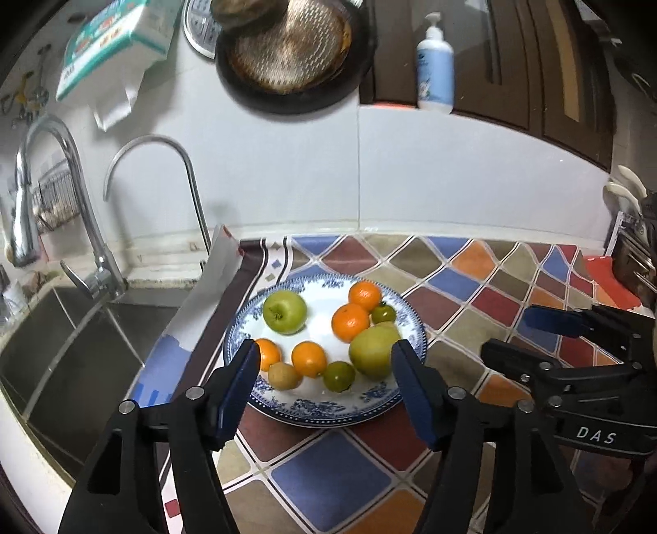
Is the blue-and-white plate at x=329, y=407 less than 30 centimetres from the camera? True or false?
True
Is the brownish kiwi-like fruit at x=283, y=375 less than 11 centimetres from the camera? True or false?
False
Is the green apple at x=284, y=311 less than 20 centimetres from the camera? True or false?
False
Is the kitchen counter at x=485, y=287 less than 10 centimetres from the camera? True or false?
False
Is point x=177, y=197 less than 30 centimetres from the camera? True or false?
False
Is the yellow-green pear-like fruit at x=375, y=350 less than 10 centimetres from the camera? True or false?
False
